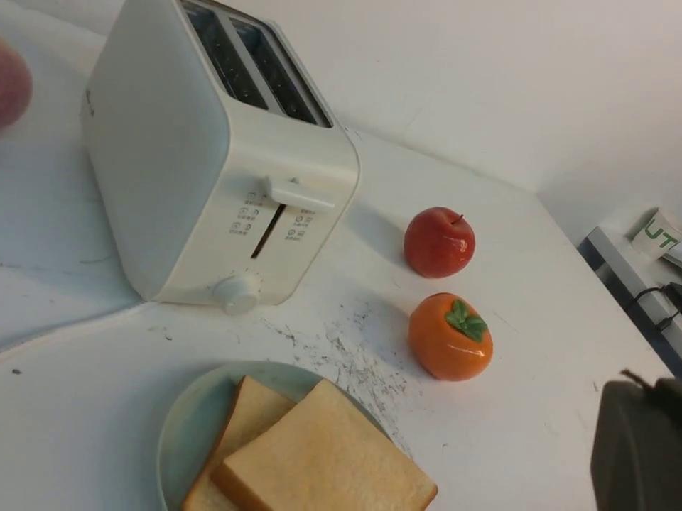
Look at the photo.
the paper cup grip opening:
0.09 m.
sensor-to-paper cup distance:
1.35 m.
